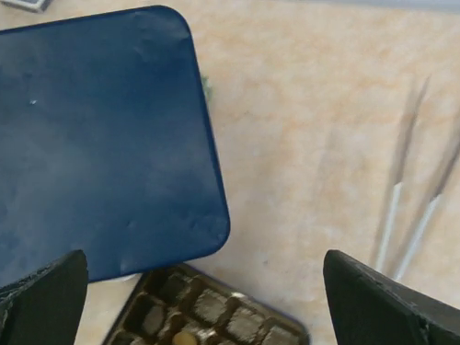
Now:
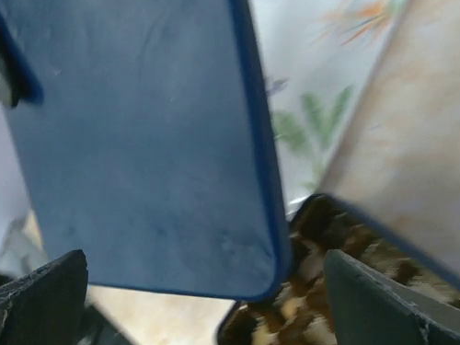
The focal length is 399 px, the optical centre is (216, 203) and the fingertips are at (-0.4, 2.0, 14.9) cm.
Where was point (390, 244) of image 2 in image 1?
[221, 286]
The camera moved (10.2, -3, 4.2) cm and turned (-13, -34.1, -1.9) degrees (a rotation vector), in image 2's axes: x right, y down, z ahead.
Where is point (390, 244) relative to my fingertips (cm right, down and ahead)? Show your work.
In image 1: (221, 286)
Lens distortion: small
Corrected for the turn = (221, 286) rotated by (13, 34.1, 1.9) degrees = (489, 204)
Shift in x = 489 - 390 = 99 px
Pixels from centre = 489 - 216 = 273 px
Depth = (focal length · move right - pixels from centre · move ahead) / shift = (399 · 10.2 - 273 · 4.2) / 99 = (4069.8 - 1146.6) / 99 = 2923.2 / 99 = 29.5 cm
Right of the camera = (x - centre x) · depth / focal length = (390 - 216) · 29.5 / 399 = 12.9 cm
Down from the camera = (y - centre y) · depth / focal length = (244 - 203) · 29.5 / 399 = 3.0 cm
Offset = (right, down, depth) - fingertips = (12.9, 3.0, 29.5) - (-0.4, 2.0, 14.9) = (13.3, 1.0, 14.6) cm
Would the fingertips close on that exact spot? no
